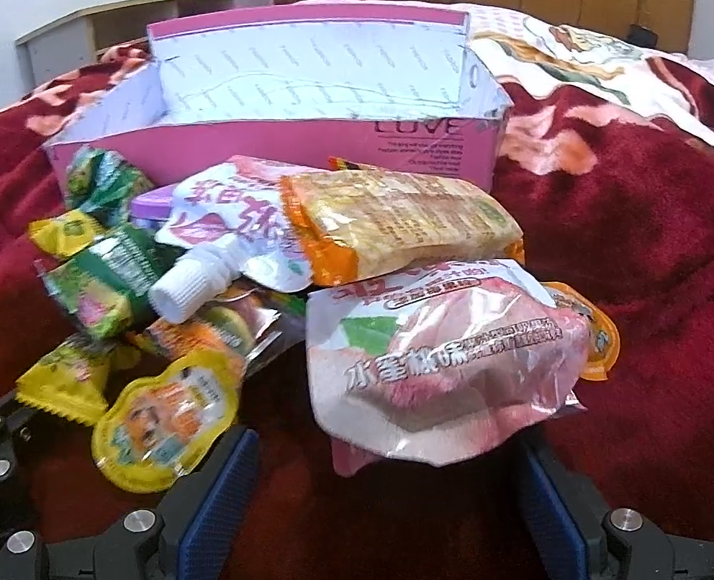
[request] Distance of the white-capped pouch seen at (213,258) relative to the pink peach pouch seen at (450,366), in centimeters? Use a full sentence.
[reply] The straight-line distance between the pink peach pouch seen at (450,366) and the white-capped pouch seen at (213,258) is 8.9 centimetres.
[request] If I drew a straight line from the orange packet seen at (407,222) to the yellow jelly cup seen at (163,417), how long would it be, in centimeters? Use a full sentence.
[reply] Measured point to point, the orange packet seen at (407,222) and the yellow jelly cup seen at (163,417) are 9.1 centimetres apart.
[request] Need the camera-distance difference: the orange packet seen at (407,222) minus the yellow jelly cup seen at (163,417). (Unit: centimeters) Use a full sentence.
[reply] The distance from the camera to the orange packet seen at (407,222) exceeds that to the yellow jelly cup seen at (163,417) by 2.3 centimetres.
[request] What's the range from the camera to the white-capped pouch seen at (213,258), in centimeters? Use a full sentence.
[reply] The depth of the white-capped pouch seen at (213,258) is 14.1 centimetres.
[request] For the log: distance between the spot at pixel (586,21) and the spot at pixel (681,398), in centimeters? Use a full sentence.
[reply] From the spot at pixel (586,21) to the spot at pixel (681,398) it is 297.1 centimetres.
